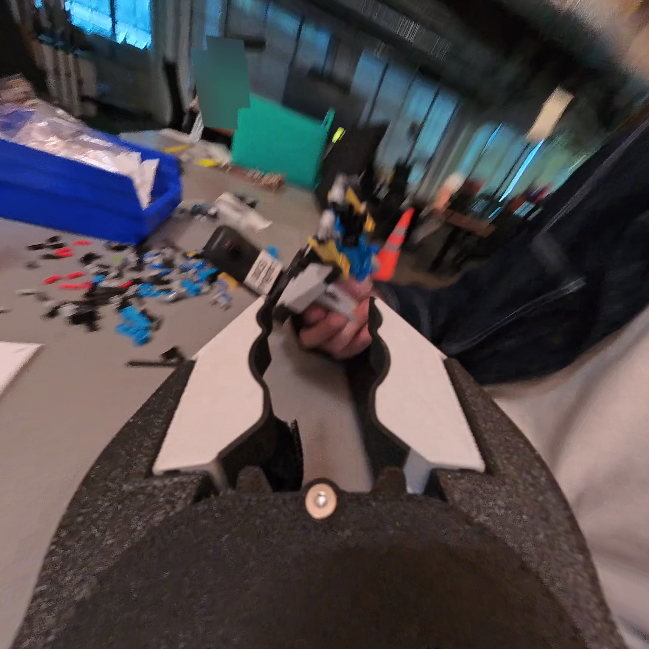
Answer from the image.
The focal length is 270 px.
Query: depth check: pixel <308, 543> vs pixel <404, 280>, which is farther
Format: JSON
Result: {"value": "pixel <404, 280>"}
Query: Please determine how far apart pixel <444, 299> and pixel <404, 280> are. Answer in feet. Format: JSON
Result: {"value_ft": 8.2}
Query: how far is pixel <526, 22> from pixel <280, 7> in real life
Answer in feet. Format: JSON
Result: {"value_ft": 12.2}
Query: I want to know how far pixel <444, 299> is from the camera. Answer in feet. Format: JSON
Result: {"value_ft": 1.2}
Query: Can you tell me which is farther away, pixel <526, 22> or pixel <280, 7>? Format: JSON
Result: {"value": "pixel <280, 7>"}
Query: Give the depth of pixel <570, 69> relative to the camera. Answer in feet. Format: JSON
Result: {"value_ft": 11.9}
